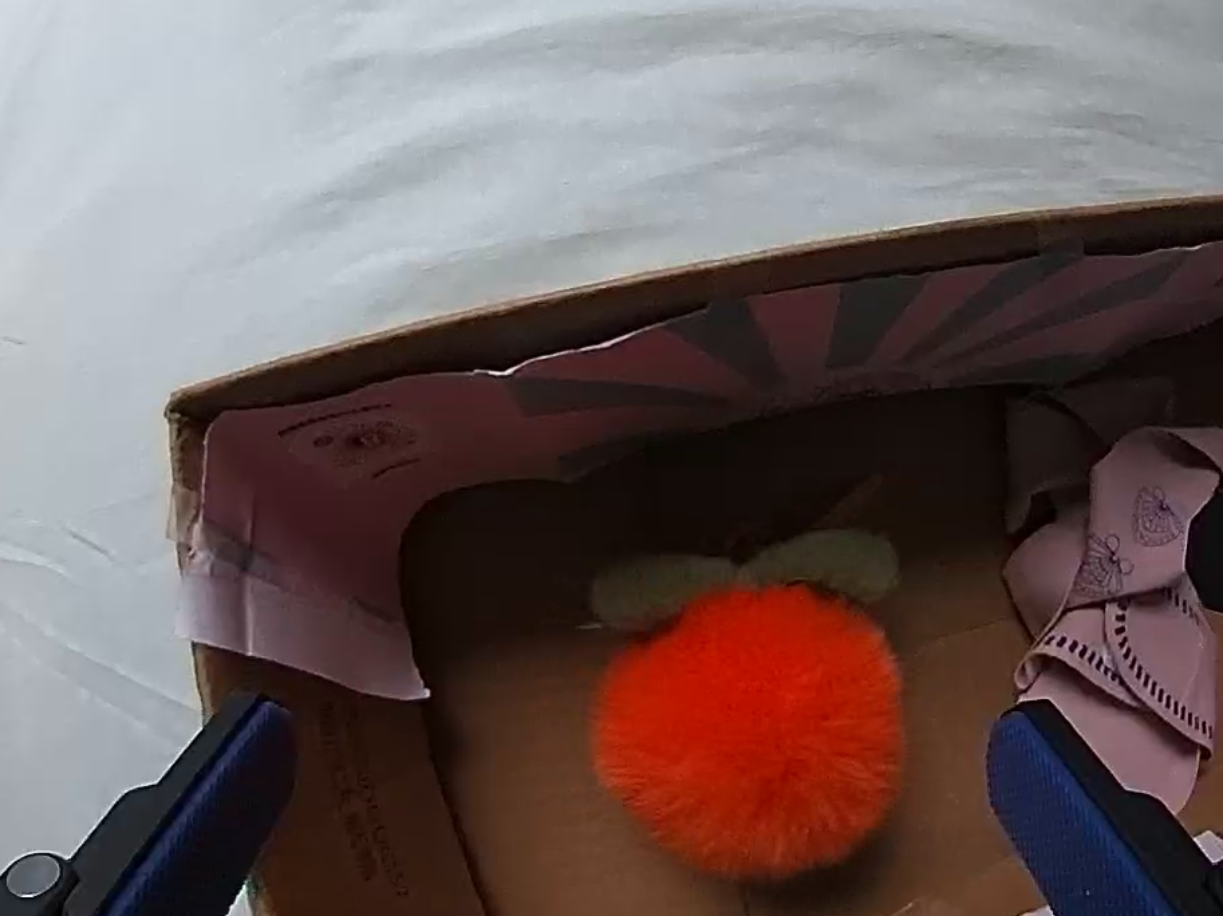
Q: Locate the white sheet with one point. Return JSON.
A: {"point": [241, 118]}
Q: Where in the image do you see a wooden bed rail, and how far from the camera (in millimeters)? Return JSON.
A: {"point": null, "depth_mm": null}
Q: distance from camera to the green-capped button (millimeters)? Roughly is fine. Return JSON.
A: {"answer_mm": null}
